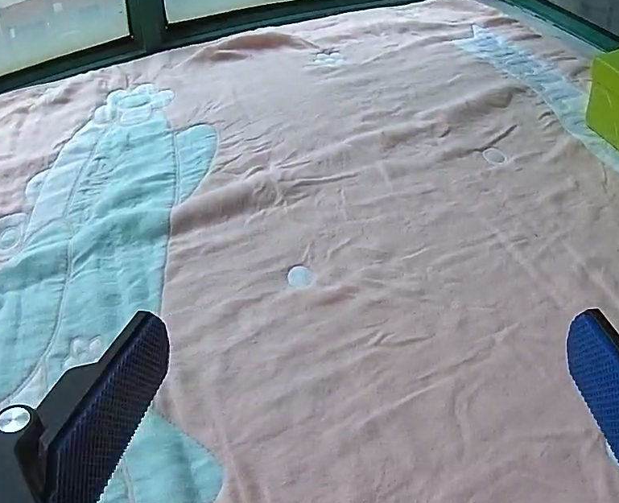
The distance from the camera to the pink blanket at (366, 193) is 16.8in.
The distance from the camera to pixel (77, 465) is 3.0in.
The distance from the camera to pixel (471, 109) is 20.0in.
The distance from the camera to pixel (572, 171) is 16.9in.
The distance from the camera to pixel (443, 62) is 23.5in.
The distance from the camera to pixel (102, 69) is 24.3in.
